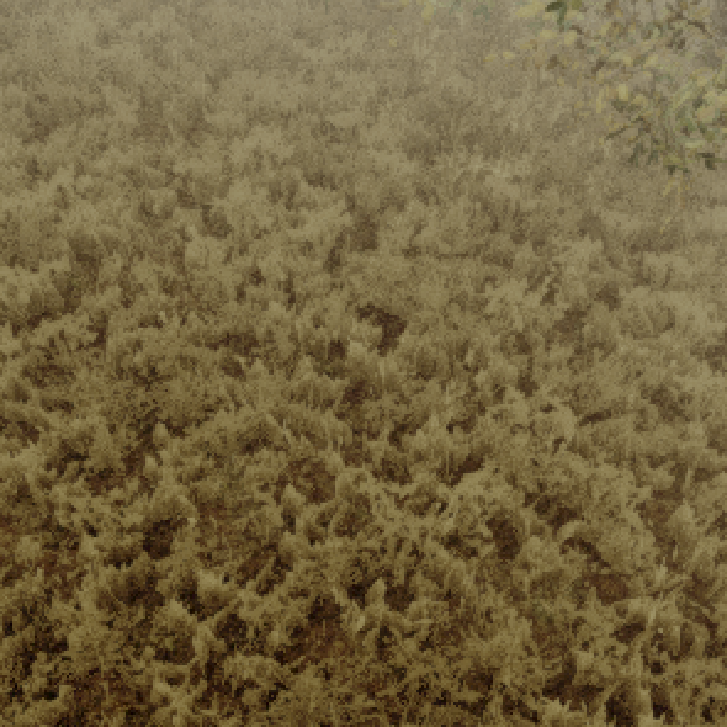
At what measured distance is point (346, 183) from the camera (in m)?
7.97

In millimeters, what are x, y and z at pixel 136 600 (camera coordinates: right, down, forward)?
(-1455, 1512, 5548)

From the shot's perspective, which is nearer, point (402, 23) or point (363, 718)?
point (363, 718)

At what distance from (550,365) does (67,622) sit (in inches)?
162

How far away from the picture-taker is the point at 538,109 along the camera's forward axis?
9.30m

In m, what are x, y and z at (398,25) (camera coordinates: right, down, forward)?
(0.51, -4.78, 10.65)

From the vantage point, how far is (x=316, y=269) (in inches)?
291

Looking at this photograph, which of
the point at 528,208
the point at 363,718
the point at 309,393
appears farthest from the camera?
the point at 528,208

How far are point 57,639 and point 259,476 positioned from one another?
5.43 ft

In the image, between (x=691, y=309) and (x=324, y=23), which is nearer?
(x=691, y=309)

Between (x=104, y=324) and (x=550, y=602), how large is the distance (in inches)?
170

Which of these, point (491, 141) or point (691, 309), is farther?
point (491, 141)

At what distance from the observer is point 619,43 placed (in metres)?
6.41

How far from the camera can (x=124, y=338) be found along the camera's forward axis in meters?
6.68

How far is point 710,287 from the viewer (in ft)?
25.1

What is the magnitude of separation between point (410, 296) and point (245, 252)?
5.13ft

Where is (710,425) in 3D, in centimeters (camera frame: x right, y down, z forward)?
(291, 49, 641)

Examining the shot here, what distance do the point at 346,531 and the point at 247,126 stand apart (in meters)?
5.00

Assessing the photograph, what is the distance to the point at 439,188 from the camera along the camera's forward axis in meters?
8.25

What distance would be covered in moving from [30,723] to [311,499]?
7.14 feet

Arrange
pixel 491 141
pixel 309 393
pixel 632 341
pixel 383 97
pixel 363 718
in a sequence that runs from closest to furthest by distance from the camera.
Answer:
pixel 363 718
pixel 309 393
pixel 632 341
pixel 491 141
pixel 383 97

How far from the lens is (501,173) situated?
8.13m

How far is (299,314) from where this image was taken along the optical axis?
7322 millimetres
